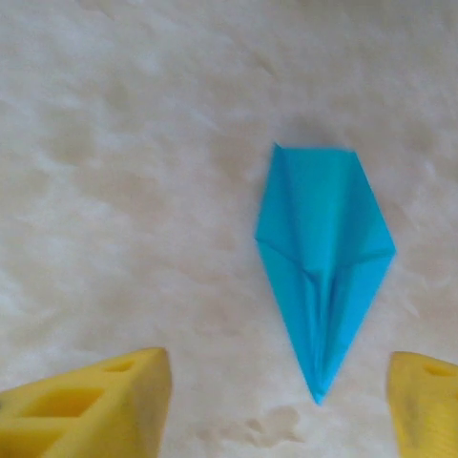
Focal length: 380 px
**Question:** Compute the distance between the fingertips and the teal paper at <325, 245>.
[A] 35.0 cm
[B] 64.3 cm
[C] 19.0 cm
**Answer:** C

